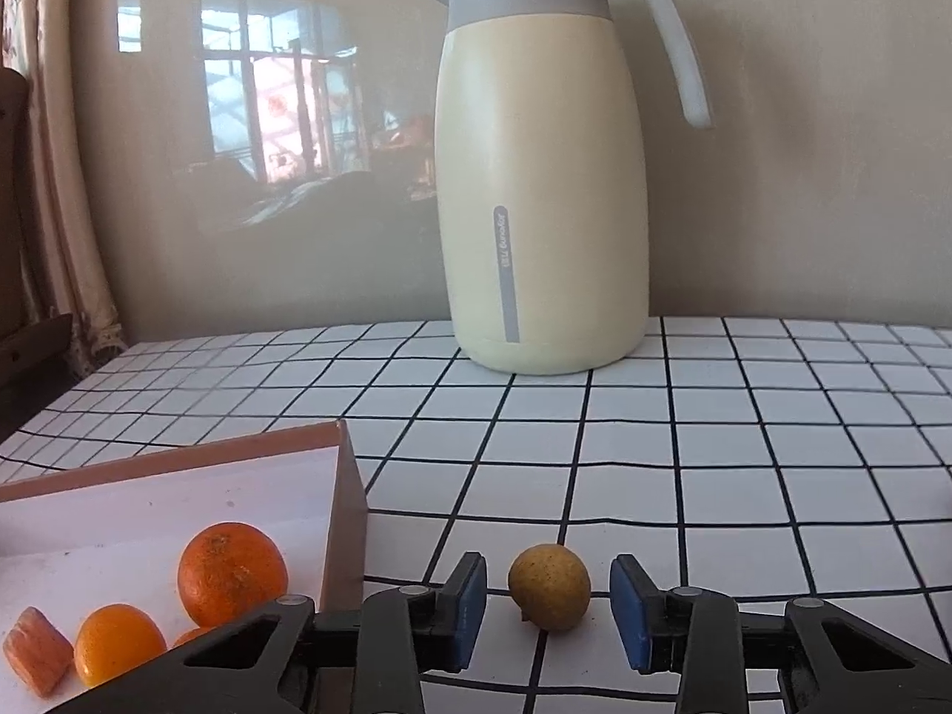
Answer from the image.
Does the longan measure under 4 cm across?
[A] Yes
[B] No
[A]
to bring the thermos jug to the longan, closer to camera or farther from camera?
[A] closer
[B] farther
[A]
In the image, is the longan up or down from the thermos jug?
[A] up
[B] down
[B]
